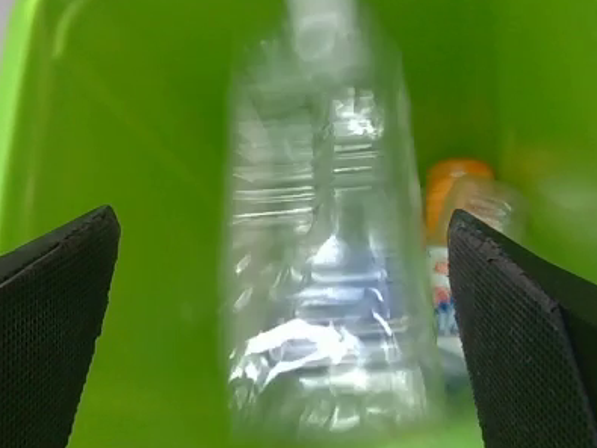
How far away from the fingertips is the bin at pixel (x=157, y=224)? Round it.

roughly 24 centimetres

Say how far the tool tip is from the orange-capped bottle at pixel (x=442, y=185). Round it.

The gap is 37 centimetres.

